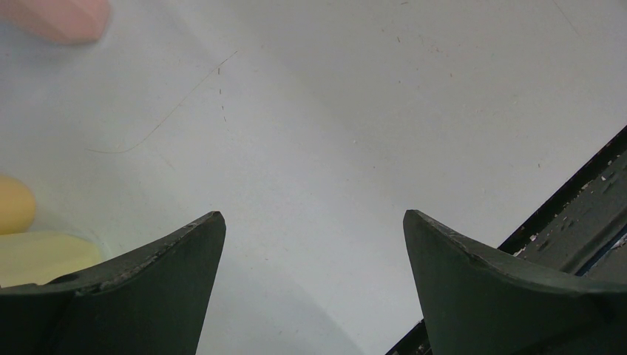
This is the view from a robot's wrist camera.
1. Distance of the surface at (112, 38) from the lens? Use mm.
293 millimetres
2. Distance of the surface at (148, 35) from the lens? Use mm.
295 millimetres
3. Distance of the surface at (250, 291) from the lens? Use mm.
294 millimetres
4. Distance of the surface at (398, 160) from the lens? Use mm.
308 millimetres
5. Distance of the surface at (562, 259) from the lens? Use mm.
313 millimetres
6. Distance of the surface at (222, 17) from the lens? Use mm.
300 millimetres
